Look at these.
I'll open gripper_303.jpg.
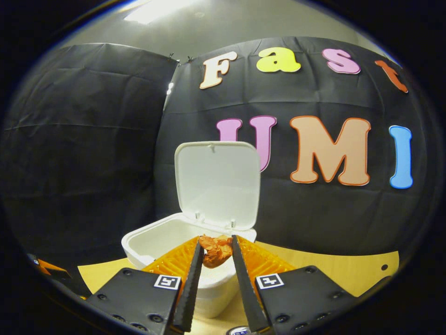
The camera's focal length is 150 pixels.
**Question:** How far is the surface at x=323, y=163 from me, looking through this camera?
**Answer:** 20.0 in

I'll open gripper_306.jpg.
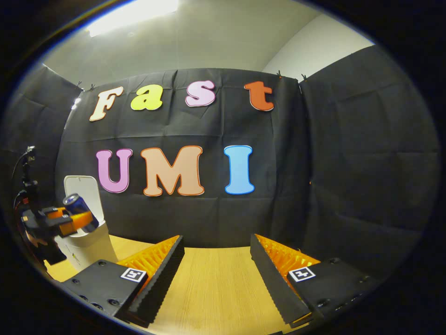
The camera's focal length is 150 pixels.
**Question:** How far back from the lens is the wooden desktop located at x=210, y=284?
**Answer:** 15.2 in

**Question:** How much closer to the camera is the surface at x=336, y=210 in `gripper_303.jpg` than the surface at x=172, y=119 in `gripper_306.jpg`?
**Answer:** 14.5 in

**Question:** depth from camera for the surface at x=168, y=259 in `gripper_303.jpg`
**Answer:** 3.7 in

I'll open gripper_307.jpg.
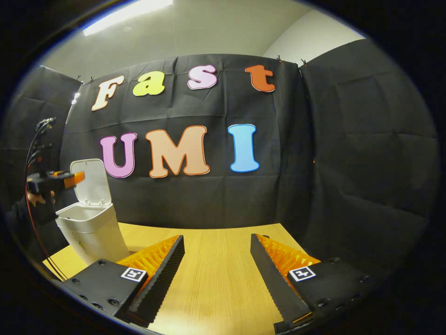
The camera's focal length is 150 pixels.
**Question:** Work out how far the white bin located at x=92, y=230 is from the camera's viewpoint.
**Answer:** 10.7 in

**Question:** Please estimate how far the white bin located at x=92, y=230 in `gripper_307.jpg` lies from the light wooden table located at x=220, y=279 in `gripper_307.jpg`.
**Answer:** 16.5 in

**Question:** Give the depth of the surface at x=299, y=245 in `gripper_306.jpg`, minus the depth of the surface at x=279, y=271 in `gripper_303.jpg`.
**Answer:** 26.4 in

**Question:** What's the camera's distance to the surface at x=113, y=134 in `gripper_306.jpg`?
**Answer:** 31.4 in

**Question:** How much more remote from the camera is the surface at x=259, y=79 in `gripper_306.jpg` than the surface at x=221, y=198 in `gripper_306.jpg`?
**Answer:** 5.9 in

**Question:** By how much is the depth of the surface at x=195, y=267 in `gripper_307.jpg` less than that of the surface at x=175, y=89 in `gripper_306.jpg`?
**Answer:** 18.2 in

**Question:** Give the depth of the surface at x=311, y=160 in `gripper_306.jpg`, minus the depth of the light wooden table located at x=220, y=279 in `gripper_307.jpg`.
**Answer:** 18.7 in

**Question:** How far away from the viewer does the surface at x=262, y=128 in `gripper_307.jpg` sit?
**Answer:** 31.7 in

